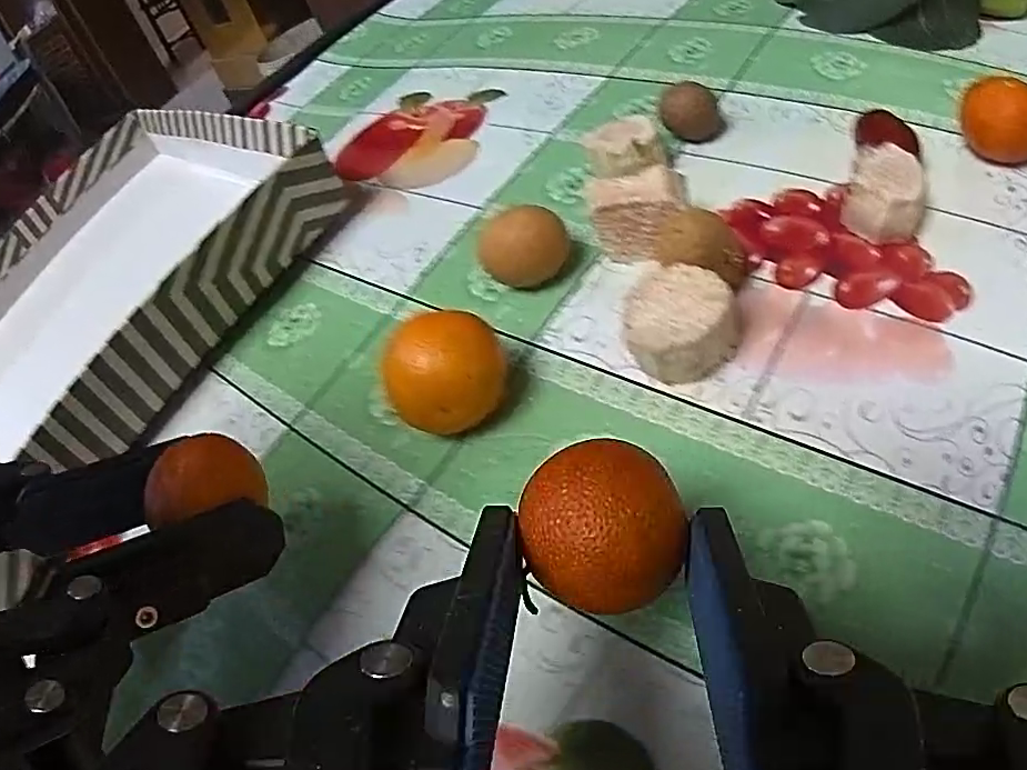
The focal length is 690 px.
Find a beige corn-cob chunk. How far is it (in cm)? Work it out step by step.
Pixel: (681, 316)
Edges: (681, 265), (681, 382)
Apparent size = 382 − 265 = 117 px
True size ≈ 3.1 cm
Distance = focal length × true size ÷ apparent size = 690 × 3.1 ÷ 117 = 18.3 cm
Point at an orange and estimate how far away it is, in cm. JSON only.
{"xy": [600, 517], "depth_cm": 11.1}
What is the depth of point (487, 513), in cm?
11.9
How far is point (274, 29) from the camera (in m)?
1.841
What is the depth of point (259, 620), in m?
0.163
